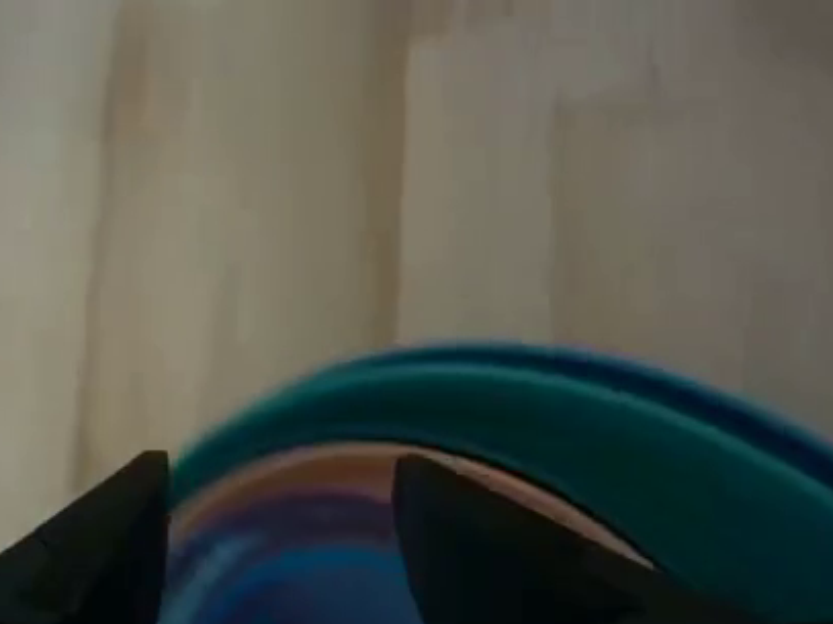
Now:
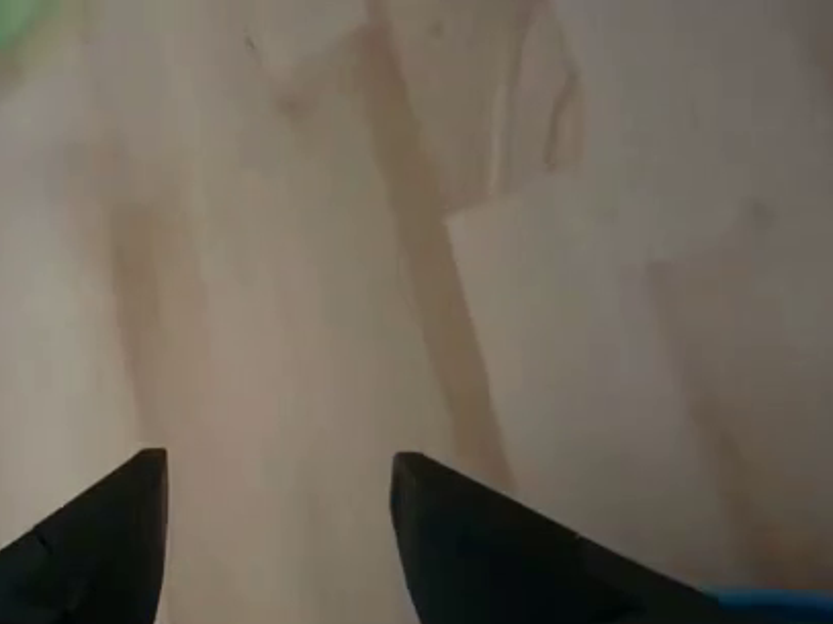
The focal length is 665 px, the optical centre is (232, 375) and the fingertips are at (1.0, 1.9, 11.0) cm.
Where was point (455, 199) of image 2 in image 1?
[422, 25]
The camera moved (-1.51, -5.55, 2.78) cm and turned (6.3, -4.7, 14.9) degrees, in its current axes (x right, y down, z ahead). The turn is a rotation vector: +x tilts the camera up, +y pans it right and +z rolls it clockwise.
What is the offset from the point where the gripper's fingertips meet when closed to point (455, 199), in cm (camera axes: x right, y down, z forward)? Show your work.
Match in image 1: (422, 25)
Lens distortion: small
Corrected for the turn = (422, 25) rotated by (-6.3, 4.7, -14.9) degrees = (385, 65)
Disparity in y = 65 − 199 = -134 px
Pixels from centre = 65 − 375 = -310 px
Depth = (focal length × move down − pixels from centre × move ahead) / disparity = (665 × (-5.55) − (-310) × 2.78) / (-134) = (-3690.75 − (-861.8)) / (-134) = -2828.95 / (-134) = 21.1 cm
Right of the camera = (x − centre x) × depth / focal length = (455 − 232) × 21.1 / 665 = 7.1 cm
Down from the camera = (y − centre y) × depth / focal length = (199 − 375) × 21.1 / 665 = -5.6 cm
Offset = (right, down, depth) − fingertips = (7.1, -5.6, 21.1) − (1.0, 1.9, 11.0) = (6.1, -7.5, 10.1) cm
If I closed now, would that point be between the fingertips? no
